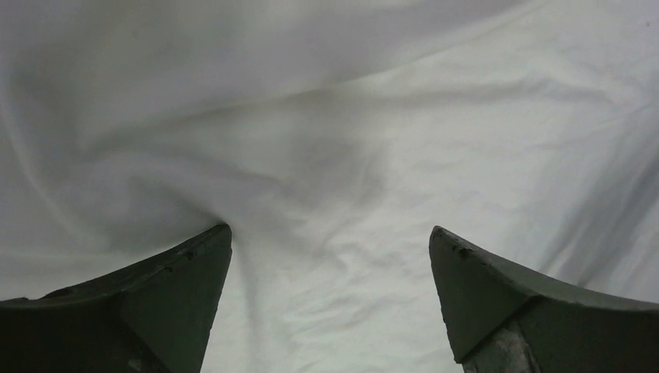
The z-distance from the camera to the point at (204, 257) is 4.7 in.
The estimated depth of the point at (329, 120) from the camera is 5.9 in.
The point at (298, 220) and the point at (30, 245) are 4.0 in apart.
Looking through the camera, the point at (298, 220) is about 6.4 in away.
